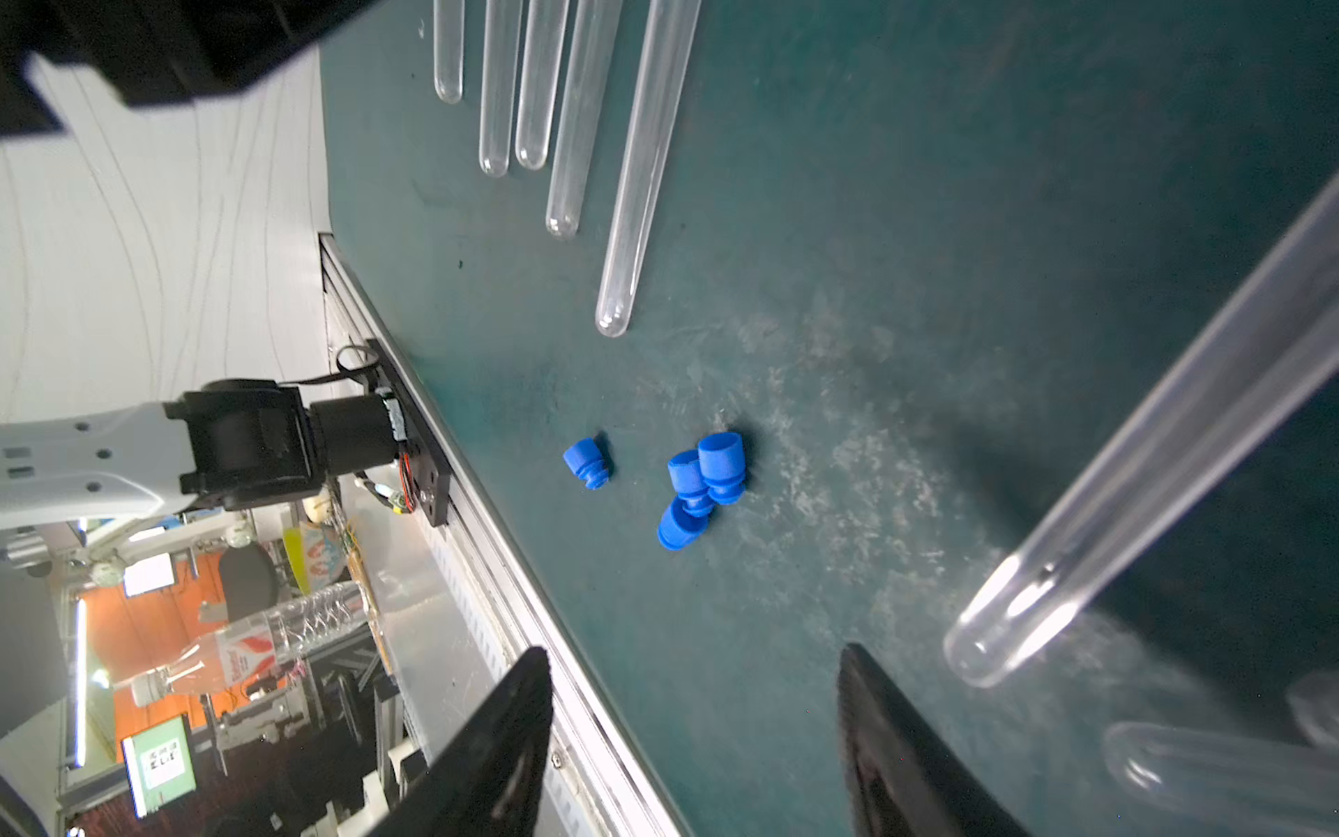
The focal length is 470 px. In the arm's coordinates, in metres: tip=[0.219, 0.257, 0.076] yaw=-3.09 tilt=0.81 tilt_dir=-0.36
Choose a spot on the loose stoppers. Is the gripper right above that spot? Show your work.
Loose stoppers: at (699, 482)
Spot straight below the gripper: (843, 558)
Gap right in the image ≈ -0.048 m
Gap up in the image ≈ 0.015 m
Image right, in the arm's axes = (cos(yaw), sin(yaw)) = (cos(-3.09), sin(-3.09)) = (-0.999, -0.052)
Image up, in the arm's axes = (-sin(yaw), cos(yaw)) = (0.052, -0.999)
Move = gap right × image right + gap up × image up = -0.048 × (-0.999, -0.052) + 0.015 × (0.052, -0.999) = (0.049, -0.012) m
Target = tip + move = (0.219, 0.257) + (0.049, -0.012) = (0.268, 0.245) m
Length of the move = √(0.049² + (-0.012)²) = 0.050 m
Lined up (within 0.02 m)? 0.050 ≥ 0.02, so no
